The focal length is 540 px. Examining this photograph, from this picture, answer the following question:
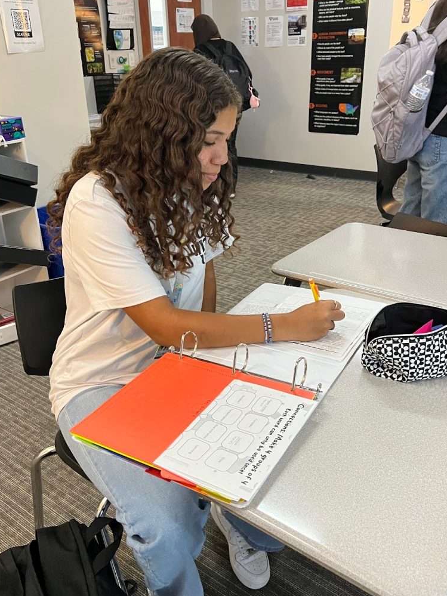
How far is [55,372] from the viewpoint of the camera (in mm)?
1160

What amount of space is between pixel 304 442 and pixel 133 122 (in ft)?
2.21

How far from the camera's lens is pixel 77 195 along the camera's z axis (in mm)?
1043

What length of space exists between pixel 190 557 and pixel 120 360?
0.40 meters

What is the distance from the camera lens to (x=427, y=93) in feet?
6.38

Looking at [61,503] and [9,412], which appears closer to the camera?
[61,503]

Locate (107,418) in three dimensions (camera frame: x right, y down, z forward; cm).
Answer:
(-18, 19, 85)

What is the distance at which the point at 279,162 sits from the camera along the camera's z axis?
223 inches

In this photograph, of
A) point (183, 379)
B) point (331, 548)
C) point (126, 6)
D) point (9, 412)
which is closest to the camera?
point (331, 548)

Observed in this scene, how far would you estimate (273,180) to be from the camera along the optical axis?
5353 millimetres

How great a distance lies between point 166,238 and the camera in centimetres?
110

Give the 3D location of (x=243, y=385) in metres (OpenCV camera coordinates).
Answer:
(0.03, 0.15, 0.92)

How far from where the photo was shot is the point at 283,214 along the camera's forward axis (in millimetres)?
4282

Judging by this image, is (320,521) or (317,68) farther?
(317,68)

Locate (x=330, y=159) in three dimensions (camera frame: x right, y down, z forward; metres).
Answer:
(1.05, -1.36, 5.29)

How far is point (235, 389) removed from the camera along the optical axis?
907mm

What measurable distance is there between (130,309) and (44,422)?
115cm

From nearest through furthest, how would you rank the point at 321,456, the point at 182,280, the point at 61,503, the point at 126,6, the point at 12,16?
1. the point at 321,456
2. the point at 182,280
3. the point at 61,503
4. the point at 12,16
5. the point at 126,6

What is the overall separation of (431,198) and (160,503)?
167cm

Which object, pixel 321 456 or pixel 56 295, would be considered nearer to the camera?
pixel 321 456

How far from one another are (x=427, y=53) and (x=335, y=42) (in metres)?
3.30

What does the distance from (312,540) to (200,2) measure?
5758 millimetres

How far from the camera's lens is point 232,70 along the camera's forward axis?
464 centimetres
